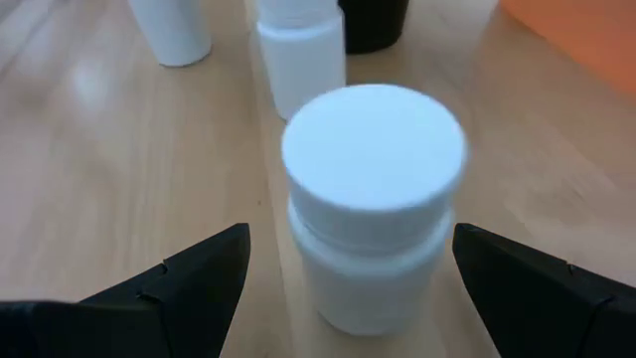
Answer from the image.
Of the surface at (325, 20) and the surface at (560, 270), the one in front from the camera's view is the surface at (560, 270).
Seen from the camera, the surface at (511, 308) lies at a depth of 3 in.
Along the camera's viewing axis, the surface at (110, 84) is 9 in out.
